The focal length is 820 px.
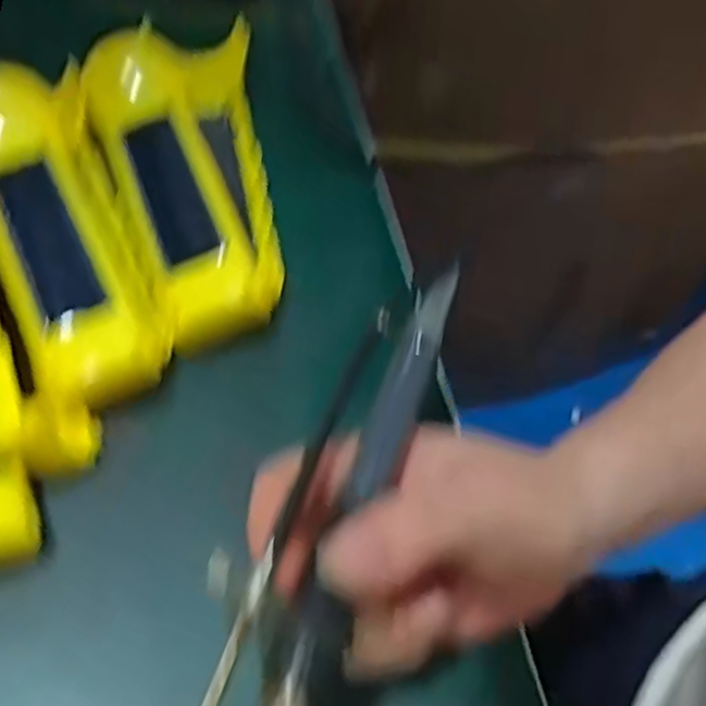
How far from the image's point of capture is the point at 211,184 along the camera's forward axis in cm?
36.5

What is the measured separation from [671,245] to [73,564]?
120.2 cm

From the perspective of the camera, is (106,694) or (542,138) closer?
(106,694)

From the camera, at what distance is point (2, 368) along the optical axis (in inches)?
11.35

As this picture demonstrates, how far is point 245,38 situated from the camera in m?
0.419

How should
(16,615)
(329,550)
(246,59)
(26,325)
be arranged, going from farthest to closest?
(246,59) → (26,325) → (16,615) → (329,550)

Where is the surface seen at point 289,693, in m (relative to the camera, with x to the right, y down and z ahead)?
(-0.016, 0.085, 0.206)

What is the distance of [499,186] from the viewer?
1176mm

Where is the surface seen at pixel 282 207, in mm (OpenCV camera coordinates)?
(-32, -66, 369)

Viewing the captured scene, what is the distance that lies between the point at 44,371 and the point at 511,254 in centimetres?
115.9

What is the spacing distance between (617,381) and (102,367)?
3.867ft

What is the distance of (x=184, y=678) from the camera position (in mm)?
294

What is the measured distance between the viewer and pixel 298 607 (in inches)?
8.29

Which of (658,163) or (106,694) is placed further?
(658,163)

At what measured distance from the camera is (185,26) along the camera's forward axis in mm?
459

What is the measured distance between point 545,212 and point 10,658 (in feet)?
3.516

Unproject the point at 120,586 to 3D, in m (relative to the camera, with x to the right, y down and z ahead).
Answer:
(-0.084, 0.085, 0.299)

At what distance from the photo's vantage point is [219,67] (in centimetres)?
42.3

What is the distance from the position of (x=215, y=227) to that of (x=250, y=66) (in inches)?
4.52

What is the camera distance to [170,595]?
11.89 inches

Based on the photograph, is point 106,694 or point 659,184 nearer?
point 106,694

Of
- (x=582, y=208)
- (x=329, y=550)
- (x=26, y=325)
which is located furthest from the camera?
(x=582, y=208)

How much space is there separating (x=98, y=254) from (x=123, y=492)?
9.8 centimetres
